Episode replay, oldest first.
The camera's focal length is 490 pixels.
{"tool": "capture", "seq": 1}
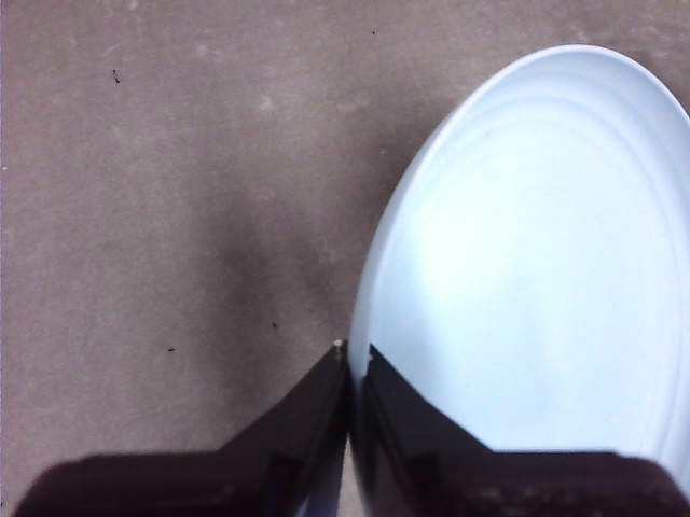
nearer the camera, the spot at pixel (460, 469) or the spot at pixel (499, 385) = spot at pixel (460, 469)
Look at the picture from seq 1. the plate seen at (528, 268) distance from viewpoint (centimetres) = 17.9
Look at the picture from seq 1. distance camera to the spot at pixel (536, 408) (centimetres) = 18.4
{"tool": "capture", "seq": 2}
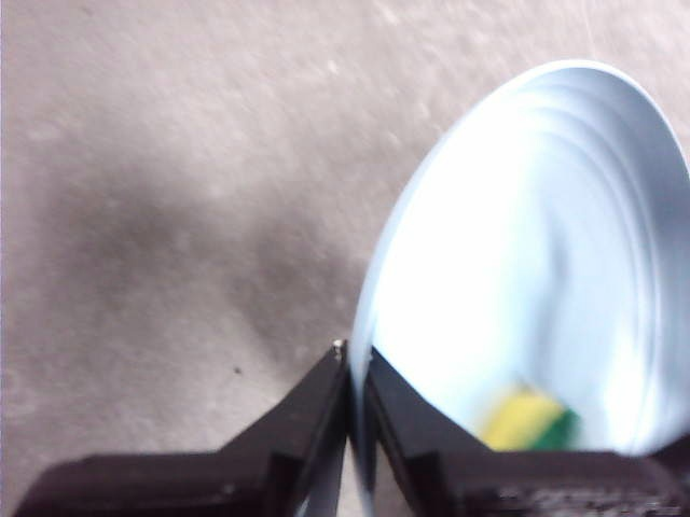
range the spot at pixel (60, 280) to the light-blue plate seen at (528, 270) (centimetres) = 22.5
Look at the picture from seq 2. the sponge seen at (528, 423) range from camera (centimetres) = 18.0
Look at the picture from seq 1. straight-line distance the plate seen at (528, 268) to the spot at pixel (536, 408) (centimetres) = 5.3
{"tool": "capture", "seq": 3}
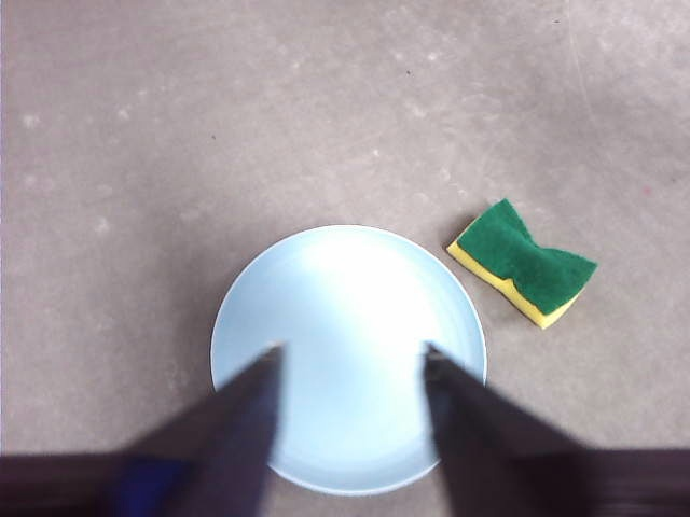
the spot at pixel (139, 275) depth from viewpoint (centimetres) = 39.9
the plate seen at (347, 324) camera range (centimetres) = 39.0
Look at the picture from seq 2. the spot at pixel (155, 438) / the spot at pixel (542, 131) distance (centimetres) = 21.9
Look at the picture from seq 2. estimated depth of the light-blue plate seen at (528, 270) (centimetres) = 18.3
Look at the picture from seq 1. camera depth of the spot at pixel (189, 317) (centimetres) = 35.9
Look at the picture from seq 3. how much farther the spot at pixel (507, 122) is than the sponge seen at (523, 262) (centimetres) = 12.8
